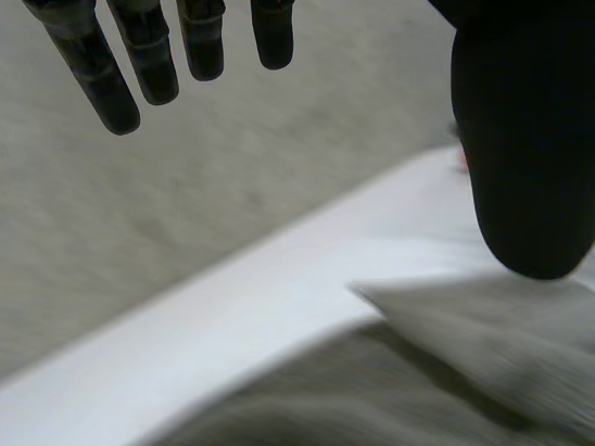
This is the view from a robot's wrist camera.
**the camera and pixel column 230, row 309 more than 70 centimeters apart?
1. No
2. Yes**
1

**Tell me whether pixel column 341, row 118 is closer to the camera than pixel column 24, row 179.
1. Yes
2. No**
2

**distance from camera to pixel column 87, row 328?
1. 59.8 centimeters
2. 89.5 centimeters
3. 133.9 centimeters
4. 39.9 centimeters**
1

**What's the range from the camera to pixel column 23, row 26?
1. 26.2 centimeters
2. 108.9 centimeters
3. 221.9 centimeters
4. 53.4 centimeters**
4

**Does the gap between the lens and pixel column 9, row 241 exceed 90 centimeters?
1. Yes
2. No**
2

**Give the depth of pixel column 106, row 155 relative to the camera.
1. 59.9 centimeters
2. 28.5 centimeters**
1

